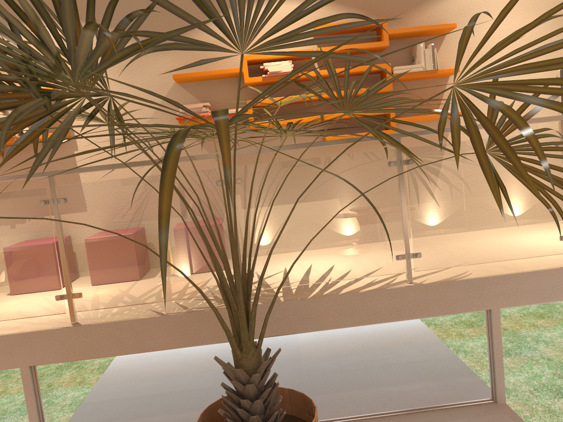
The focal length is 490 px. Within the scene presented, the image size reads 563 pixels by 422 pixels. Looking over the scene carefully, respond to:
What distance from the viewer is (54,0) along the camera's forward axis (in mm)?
1609

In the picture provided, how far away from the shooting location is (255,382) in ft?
7.06

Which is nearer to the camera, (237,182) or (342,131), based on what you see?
(237,182)

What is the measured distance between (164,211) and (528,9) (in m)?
4.57

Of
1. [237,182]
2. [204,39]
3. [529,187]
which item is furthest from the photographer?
[204,39]

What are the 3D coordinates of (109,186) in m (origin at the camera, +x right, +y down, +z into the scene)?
(-0.98, -0.14, 2.77)

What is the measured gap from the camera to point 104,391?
2.89 meters

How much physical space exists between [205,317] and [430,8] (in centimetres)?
319

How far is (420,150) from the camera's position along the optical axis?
2.83 meters

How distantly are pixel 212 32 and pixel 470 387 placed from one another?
2.58 meters

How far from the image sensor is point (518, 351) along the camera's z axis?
2.99 metres

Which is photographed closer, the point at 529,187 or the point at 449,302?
the point at 529,187

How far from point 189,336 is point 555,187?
2327mm

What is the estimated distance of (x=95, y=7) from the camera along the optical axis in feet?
13.2

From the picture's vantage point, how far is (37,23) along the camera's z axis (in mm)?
1139

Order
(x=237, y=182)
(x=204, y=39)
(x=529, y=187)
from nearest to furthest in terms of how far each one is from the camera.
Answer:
(x=529, y=187), (x=237, y=182), (x=204, y=39)

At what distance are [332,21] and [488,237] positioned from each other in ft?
5.86

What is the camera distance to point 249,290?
7.32 feet

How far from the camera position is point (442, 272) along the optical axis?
3101 mm

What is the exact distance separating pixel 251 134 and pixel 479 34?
2.14 metres

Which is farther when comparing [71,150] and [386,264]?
[71,150]

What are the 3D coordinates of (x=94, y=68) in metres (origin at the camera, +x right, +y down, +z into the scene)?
(-0.52, -0.39, 1.35)

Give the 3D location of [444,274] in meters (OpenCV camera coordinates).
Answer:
(1.02, 0.40, 3.04)
